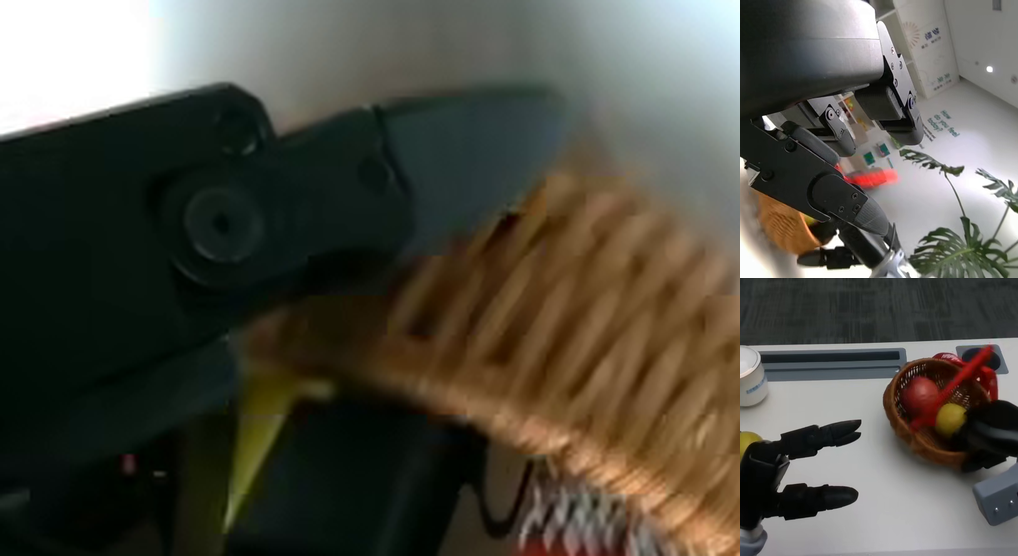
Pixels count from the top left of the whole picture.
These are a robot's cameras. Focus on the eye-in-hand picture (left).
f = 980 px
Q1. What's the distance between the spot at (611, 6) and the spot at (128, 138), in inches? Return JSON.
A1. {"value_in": 4.0}

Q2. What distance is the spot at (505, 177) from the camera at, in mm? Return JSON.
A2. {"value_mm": 109}

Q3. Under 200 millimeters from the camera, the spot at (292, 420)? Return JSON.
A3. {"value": true}

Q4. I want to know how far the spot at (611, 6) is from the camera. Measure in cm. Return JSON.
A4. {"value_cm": 16.2}

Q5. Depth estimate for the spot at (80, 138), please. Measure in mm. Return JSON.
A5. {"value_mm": 85}

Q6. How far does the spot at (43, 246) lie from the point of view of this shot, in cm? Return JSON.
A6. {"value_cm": 8.0}

